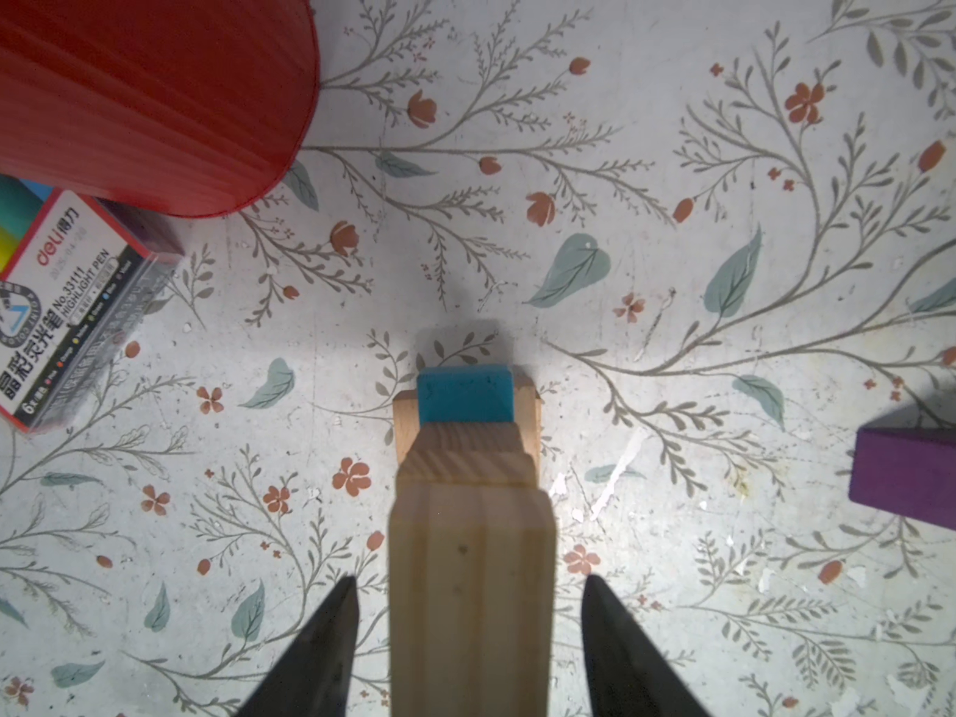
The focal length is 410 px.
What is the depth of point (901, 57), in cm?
14.1
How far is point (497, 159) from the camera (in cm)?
15.5
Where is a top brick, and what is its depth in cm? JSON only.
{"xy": [471, 608], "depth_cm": 7.0}
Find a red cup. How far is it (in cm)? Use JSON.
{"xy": [91, 95], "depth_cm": 8.8}
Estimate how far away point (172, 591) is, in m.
0.195
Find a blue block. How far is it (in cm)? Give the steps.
Position in the image: (465, 395)
Edge pixels: (418, 396), (513, 392)
Apparent size = sqrt((513 - 418)^2 + (396 - 392)^2) = 95 px
Actual size: about 2.9 cm
Depth = focal length * actual size / apparent size = 410 * 2.9 / 95 = 12.5 cm
